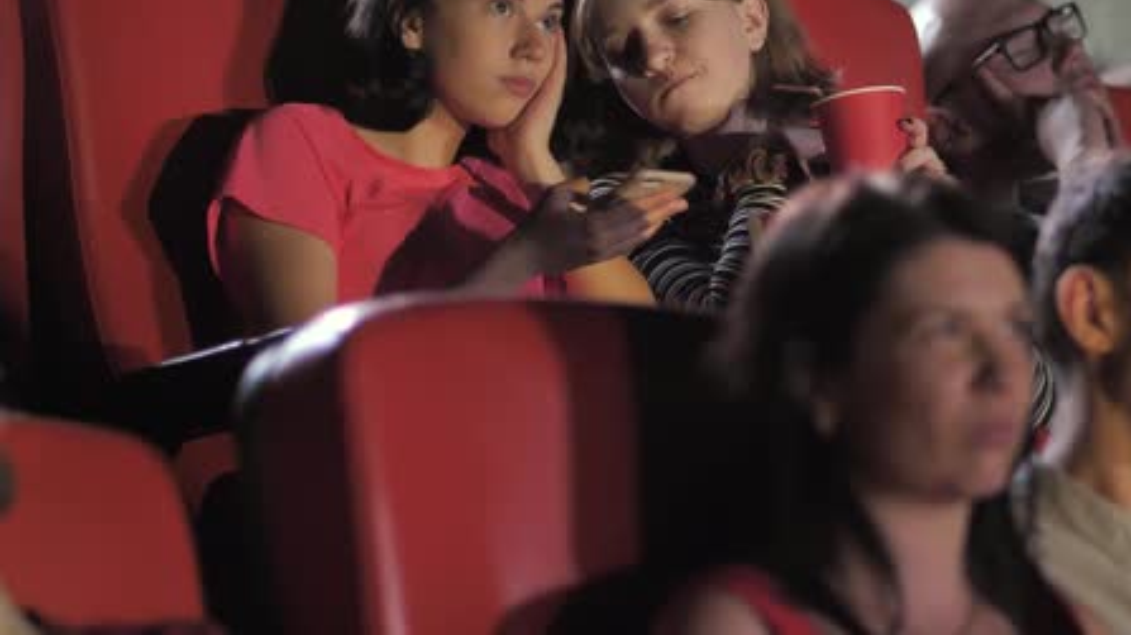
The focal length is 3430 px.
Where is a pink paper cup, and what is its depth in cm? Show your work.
Location: (864, 127)
Edges: (826, 153), (904, 97)
Span in the image = √((904 − 826)² + (153 − 97)²) = 96 px
Actual span ≈ 9.7 cm
Distance from the camera = focal length × actual span / span in the image = 3430 × 9.7 / 96 = 346.6 cm
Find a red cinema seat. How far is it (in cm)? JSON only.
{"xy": [155, 158], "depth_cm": 358.7}
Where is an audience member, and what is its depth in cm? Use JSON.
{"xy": [416, 122], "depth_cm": 370.1}
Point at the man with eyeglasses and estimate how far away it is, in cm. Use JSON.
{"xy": [1010, 87], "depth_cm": 443.5}
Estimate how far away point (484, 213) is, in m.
3.667
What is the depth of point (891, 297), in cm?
276.4
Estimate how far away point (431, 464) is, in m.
2.812
